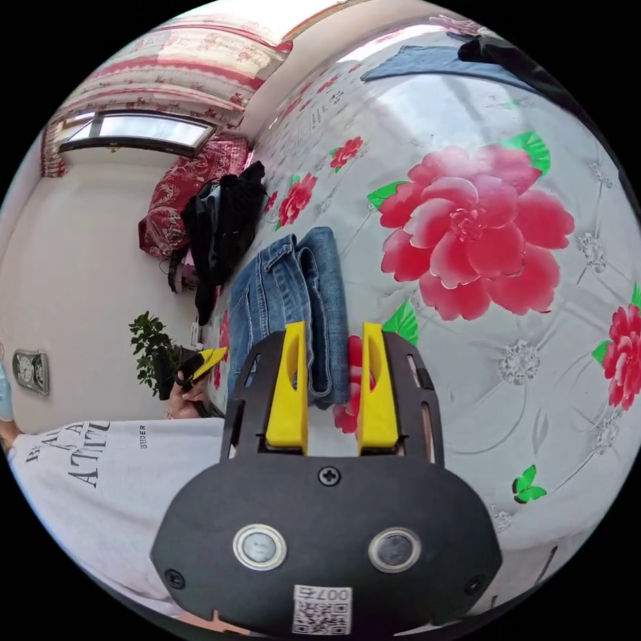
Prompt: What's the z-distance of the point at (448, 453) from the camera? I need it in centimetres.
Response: 12 cm from the camera.

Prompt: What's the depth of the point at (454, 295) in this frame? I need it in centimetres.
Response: 14 cm.

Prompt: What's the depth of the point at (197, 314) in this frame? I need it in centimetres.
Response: Its depth is about 129 cm.

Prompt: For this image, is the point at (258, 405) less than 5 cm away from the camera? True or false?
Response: false

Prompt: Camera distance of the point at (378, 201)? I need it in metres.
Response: It's about 0.22 m away.

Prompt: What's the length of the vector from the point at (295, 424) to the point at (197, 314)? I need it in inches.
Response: About 61 in apart.

